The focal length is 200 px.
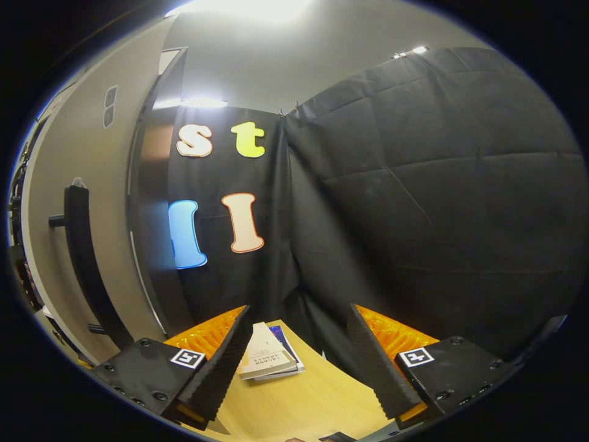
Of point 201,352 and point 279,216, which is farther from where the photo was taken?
point 279,216

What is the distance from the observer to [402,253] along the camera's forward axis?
1.831 ft

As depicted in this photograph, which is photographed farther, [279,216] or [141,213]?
[279,216]

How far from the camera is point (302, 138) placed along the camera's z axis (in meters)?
0.978

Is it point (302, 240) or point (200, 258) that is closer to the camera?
point (200, 258)

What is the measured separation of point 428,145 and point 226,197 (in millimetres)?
858

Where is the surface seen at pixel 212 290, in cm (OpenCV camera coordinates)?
(-36.2, 34.1, 75.7)

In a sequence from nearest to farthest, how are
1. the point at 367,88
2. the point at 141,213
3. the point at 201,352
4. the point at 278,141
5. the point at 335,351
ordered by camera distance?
the point at 201,352
the point at 141,213
the point at 367,88
the point at 335,351
the point at 278,141

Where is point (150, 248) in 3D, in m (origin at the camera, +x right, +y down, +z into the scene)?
(-0.261, 0.054, 0.279)

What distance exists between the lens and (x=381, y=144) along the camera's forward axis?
0.600m

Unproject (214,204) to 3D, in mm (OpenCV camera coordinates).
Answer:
(-367, -86, 840)

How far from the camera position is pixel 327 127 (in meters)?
0.820

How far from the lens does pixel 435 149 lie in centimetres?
44.1

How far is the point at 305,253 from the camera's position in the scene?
921mm

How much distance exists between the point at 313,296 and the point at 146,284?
811 mm

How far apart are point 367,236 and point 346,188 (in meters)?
0.228

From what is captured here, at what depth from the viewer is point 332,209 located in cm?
83.8

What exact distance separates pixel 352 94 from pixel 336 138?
261 millimetres

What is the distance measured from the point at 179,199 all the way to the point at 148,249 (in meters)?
0.546

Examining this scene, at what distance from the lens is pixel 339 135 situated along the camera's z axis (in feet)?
2.499

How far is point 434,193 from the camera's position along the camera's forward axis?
46.4cm

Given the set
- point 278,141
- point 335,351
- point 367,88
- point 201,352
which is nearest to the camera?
point 201,352

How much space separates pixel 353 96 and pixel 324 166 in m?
0.406
